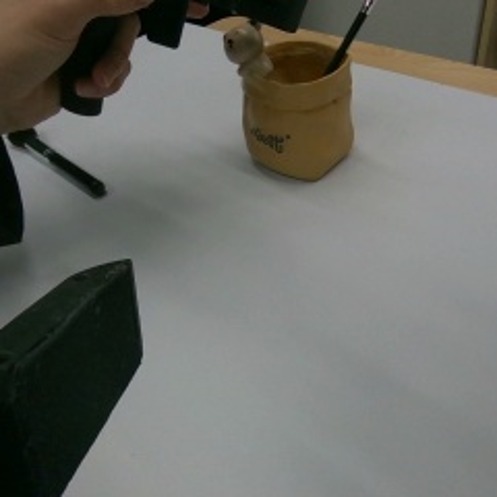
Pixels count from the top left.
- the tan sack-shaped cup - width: 7.7 cm.
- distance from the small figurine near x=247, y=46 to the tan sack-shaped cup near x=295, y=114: 5.3 cm.
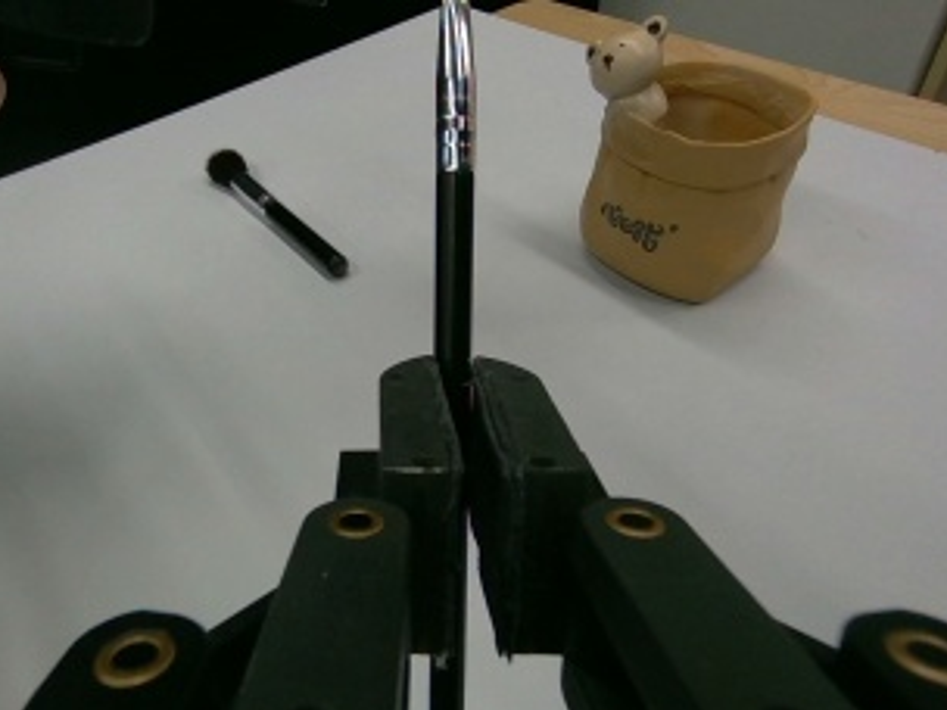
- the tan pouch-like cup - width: 7.6 cm.
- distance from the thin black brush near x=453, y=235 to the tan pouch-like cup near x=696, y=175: 20.8 cm.
